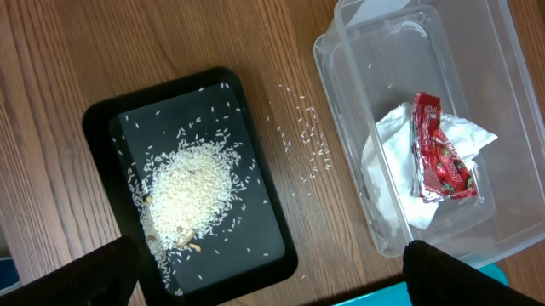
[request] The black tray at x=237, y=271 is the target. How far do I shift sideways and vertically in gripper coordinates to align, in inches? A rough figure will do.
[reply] The sideways and vertical offset from the gripper's axis to the black tray at x=237, y=271 is 2 inches to the left and 9 inches down.
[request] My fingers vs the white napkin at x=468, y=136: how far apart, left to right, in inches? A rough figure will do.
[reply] Roughly 10 inches to the right for the white napkin at x=468, y=136.
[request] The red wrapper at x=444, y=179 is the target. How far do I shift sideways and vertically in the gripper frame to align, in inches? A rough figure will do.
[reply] In gripper coordinates, pointing the fingers straight at the red wrapper at x=444, y=179 calls for a shift of 8 inches to the right and 4 inches down.
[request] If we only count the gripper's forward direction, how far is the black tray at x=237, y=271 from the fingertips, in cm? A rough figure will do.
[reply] That'd be 19 centimeters.
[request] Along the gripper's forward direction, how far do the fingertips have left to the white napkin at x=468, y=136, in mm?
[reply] 249 millimeters forward.
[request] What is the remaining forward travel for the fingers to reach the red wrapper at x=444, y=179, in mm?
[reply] Around 215 millimeters forward.
